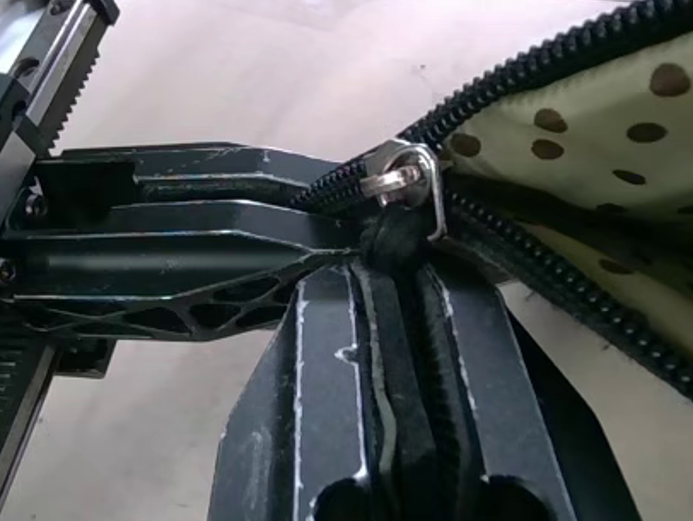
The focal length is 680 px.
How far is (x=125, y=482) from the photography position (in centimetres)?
24.4

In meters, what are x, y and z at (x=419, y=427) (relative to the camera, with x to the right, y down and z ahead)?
(0.007, 0.015, 0.065)

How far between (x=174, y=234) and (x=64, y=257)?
0.072 ft

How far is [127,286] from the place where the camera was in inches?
4.19

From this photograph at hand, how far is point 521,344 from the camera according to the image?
0.070 meters

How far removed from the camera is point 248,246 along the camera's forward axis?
0.101 metres

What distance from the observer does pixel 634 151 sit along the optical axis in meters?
0.071

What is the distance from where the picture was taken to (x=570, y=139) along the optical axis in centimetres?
7.1

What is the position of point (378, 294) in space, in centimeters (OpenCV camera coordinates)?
(0.4, 0.4, 7.8)

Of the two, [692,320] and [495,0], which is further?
[495,0]

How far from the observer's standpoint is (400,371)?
69 millimetres

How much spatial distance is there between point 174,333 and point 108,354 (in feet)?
0.105

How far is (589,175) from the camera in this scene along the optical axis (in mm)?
77

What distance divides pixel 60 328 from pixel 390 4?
0.743ft

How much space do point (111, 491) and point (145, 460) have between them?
0.061 ft

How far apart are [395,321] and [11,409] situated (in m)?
0.083

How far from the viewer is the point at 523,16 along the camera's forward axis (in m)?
0.247

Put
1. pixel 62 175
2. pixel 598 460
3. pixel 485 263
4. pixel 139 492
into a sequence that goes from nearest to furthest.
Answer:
pixel 598 460 < pixel 485 263 < pixel 62 175 < pixel 139 492

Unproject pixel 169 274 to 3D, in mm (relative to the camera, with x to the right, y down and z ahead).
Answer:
(-28, 2, 105)

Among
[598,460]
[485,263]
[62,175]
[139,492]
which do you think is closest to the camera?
[598,460]

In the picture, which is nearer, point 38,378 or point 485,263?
point 485,263

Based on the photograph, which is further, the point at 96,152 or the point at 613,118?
the point at 96,152
